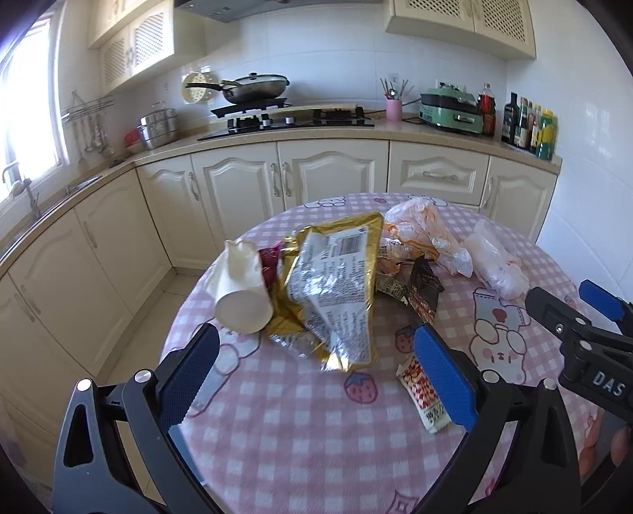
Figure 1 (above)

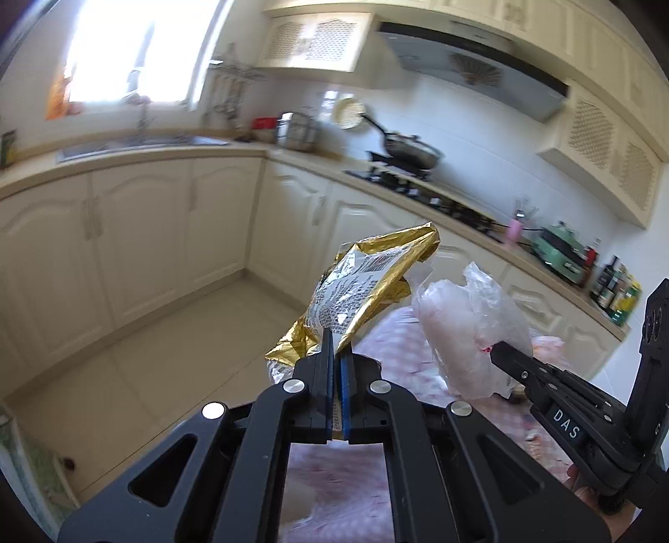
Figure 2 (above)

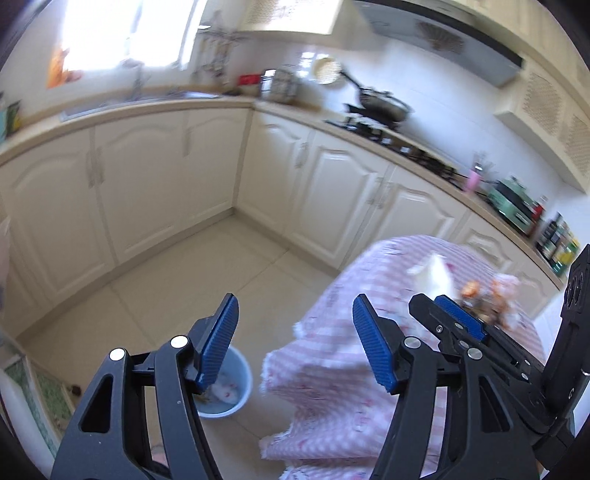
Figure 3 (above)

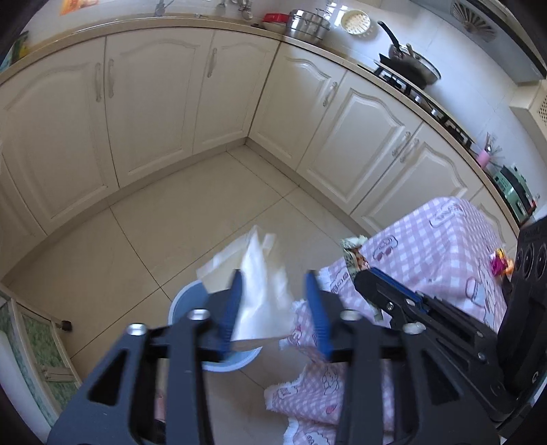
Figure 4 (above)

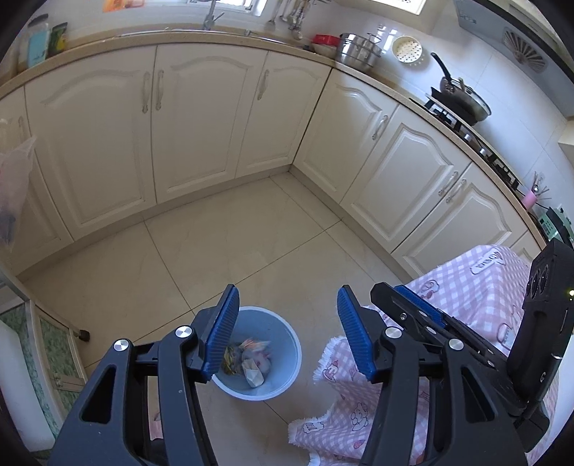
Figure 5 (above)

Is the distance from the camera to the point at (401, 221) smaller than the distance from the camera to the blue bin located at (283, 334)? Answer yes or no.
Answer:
No.
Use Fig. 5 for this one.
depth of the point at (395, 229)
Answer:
Roughly 105.2 cm.
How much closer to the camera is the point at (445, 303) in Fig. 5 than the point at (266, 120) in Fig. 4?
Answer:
85.4 cm.
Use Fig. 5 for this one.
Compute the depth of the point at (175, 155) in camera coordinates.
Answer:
Roughly 75.4 cm.
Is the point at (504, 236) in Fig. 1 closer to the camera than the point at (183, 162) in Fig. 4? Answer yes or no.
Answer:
Yes.
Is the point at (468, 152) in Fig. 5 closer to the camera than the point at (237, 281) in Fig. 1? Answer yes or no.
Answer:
No.
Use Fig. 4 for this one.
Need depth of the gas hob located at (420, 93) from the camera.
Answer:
Roughly 68.1 cm.
